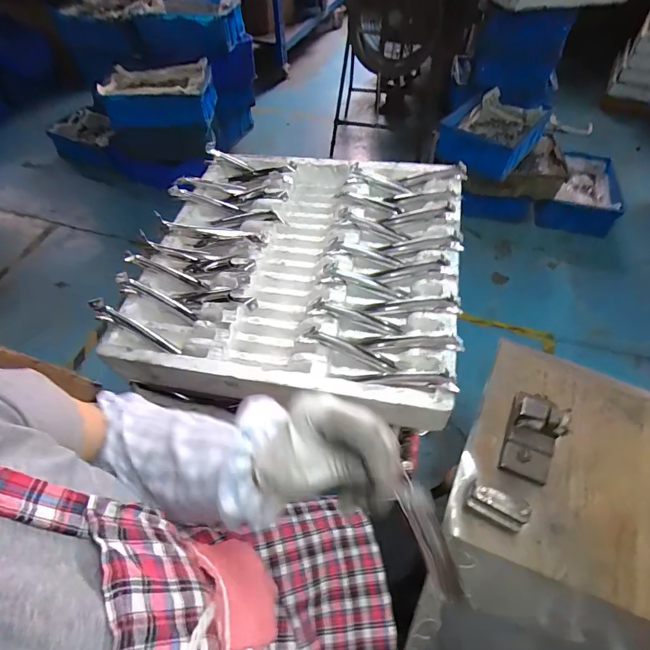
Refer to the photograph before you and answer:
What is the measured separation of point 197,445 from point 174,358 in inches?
10.61

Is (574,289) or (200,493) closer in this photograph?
(200,493)

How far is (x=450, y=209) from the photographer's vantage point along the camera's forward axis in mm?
692

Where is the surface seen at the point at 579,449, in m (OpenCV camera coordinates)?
(0.373, 0.183, 0.580)

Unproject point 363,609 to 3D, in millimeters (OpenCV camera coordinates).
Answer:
(53, 393, 546)

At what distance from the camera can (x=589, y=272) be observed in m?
1.73

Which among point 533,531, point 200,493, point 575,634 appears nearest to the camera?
point 200,493

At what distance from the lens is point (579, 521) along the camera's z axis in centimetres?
53.1

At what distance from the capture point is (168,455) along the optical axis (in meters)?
0.37

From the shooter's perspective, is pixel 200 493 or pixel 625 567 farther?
pixel 625 567

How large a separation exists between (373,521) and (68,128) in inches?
104.97

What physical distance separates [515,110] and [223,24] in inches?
54.78

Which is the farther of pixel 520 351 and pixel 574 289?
pixel 574 289

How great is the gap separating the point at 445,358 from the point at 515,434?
151mm

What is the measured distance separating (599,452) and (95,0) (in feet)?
9.42

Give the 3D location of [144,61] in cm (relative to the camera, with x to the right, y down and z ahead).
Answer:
(-93.2, -135.9, 204.5)

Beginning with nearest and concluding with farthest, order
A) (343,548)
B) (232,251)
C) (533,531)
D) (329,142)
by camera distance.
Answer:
(533,531)
(343,548)
(232,251)
(329,142)

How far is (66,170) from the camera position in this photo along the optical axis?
216.9 cm

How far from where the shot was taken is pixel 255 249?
72.0 cm

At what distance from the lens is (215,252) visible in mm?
729

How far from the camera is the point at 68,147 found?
218.9 centimetres

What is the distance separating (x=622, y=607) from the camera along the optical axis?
479 mm

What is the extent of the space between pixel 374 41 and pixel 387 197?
1.78m
